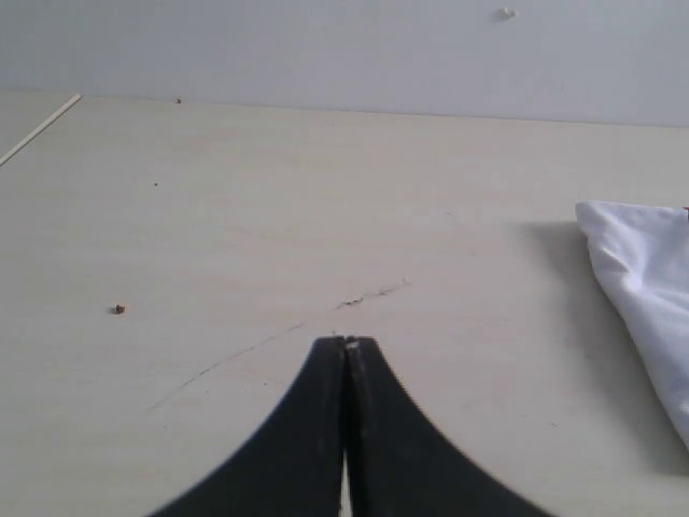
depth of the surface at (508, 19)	593 mm
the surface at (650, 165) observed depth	574 mm
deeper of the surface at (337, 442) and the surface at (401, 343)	the surface at (401, 343)
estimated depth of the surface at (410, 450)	73 mm
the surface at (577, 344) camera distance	357 mm
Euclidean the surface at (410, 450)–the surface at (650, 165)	604 mm
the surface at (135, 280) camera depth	393 mm
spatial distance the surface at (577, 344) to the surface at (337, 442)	322 mm
